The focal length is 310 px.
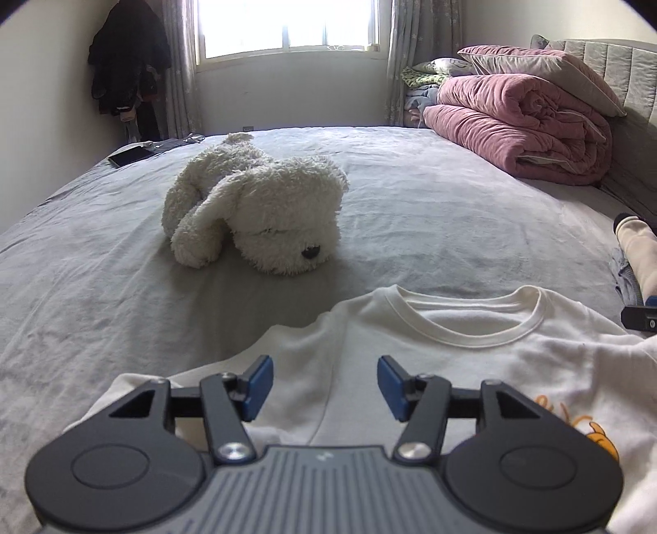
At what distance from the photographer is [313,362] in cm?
22.0

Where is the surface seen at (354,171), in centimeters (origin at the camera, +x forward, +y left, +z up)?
(63.3, -6.6, 25.6)

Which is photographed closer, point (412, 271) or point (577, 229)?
point (412, 271)

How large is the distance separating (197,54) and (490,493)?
2.706 m

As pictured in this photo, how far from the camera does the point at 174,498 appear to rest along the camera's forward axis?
0.140ft

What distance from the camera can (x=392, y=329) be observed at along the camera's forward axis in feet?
0.836

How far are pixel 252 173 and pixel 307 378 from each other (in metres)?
0.207

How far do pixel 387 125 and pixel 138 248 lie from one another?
2.096 meters

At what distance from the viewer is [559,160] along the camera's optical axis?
642 mm

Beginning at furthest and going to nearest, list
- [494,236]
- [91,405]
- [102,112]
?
[102,112], [494,236], [91,405]

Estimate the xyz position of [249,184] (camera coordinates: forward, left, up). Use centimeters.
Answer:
(28.4, 7.3, 10.3)

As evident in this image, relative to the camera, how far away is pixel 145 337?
0.245 metres

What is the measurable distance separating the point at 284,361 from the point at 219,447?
0.500 ft

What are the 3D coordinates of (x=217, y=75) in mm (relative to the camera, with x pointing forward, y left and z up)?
(1814, 808, 1624)

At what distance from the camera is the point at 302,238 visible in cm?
31.3

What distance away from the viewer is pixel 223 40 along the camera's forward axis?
68.28 inches

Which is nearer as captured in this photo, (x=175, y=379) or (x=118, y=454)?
(x=118, y=454)

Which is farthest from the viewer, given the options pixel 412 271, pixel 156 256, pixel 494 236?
pixel 494 236

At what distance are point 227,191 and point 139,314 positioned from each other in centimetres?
15.1

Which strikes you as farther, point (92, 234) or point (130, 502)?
point (92, 234)

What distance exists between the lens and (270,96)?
1.959 metres

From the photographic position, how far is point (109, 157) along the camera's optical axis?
105.2cm

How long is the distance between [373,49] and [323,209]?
2.292 meters
